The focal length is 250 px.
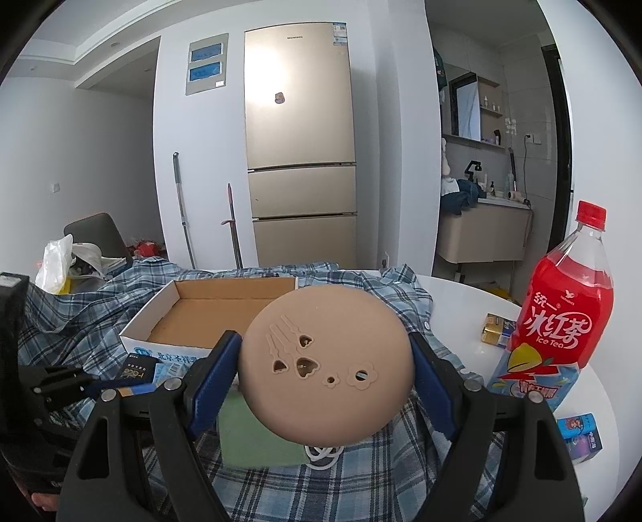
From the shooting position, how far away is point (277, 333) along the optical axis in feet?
0.332

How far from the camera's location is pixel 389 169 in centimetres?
137.6

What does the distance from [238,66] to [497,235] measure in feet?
6.891

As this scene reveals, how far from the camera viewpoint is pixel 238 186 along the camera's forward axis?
1.597 metres

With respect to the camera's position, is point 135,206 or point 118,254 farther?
point 135,206

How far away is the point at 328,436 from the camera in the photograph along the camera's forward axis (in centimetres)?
7.5

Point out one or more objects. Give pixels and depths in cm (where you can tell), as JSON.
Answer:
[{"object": "red ice tea bottle", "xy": [562, 317]}, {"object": "white table", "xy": [462, 301], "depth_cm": 38.7}]

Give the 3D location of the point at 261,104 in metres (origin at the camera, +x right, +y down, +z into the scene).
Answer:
(-0.276, -0.777, 0.961)

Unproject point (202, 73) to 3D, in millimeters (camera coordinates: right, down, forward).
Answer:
(-864, -1426, 1226)

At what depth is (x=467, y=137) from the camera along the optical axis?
140.9cm

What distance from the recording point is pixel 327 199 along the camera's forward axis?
3.788 ft

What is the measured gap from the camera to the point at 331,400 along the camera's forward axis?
0.264 feet

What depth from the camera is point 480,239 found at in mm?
1290

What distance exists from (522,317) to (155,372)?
1.260ft

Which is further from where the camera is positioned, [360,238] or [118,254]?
[360,238]

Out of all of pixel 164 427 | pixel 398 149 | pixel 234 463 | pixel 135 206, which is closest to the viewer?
pixel 164 427

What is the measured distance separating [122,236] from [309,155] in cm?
282.5

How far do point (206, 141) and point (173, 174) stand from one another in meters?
0.360
